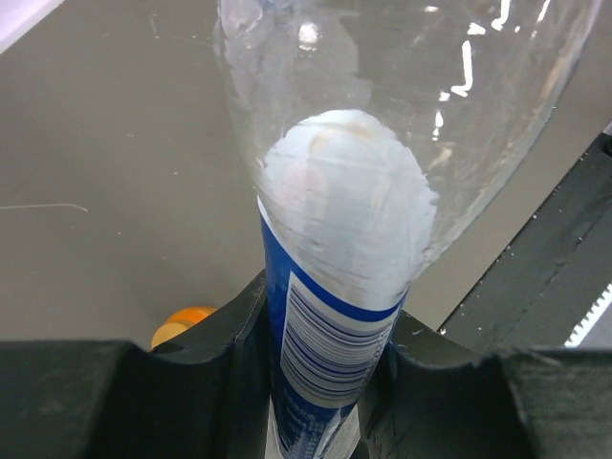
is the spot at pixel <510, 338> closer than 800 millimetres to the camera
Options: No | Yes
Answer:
Yes
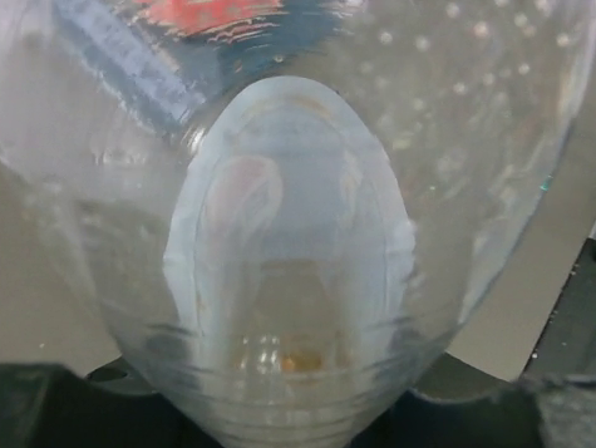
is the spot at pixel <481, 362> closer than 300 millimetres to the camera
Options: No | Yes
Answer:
No
